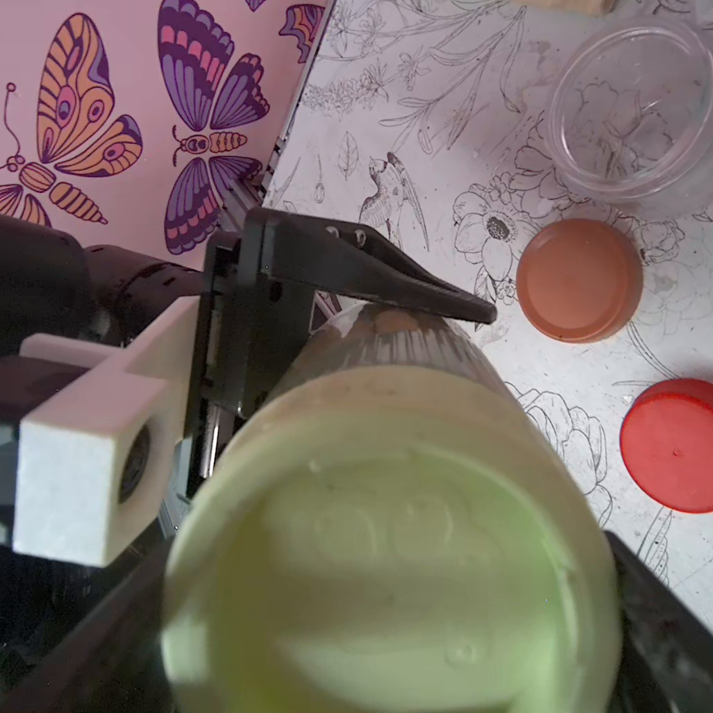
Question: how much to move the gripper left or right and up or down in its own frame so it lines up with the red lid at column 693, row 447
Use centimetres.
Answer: right 17.2 cm; down 10.3 cm

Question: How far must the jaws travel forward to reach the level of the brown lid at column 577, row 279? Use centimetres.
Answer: approximately 23.4 cm

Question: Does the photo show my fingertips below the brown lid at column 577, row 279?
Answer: yes

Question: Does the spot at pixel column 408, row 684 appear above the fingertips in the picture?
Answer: no

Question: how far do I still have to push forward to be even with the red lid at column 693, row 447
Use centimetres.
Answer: approximately 14.2 cm

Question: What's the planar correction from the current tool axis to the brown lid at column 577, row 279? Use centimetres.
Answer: right 12.9 cm; down 4.7 cm

